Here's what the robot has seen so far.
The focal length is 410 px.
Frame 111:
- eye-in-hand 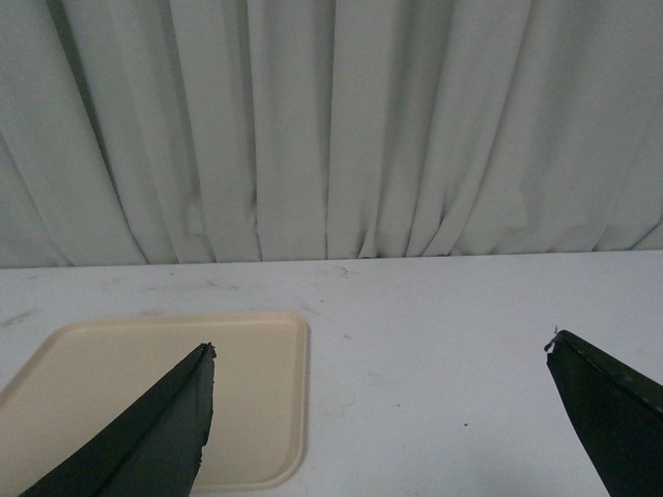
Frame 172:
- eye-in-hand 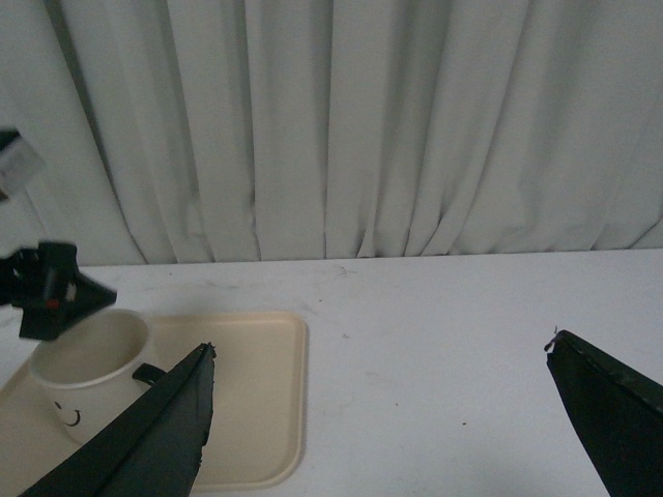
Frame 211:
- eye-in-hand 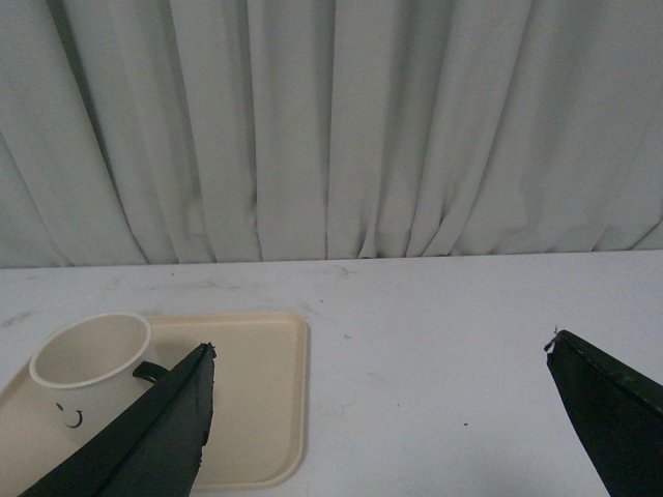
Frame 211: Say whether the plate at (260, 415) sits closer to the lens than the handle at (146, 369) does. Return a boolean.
False
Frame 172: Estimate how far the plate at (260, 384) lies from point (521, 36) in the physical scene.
About 0.47 m.
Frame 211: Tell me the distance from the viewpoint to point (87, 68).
I'd estimate 0.47 m.
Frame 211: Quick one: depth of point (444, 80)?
0.47 m or so.
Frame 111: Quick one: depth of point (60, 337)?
About 0.49 m.
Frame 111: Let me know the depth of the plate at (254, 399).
Around 0.41 m.
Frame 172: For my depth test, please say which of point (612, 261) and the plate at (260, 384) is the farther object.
Point (612, 261), by depth.
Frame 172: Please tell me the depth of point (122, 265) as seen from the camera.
The camera is 0.64 m from point (122, 265).
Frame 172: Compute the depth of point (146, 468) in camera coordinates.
That's 0.07 m.
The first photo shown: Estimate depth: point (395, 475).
I'd estimate 0.34 m.
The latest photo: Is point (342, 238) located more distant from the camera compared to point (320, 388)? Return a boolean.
True
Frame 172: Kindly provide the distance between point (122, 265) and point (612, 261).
The distance is about 0.75 m.
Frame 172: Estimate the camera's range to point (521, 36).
Close to 0.45 m.
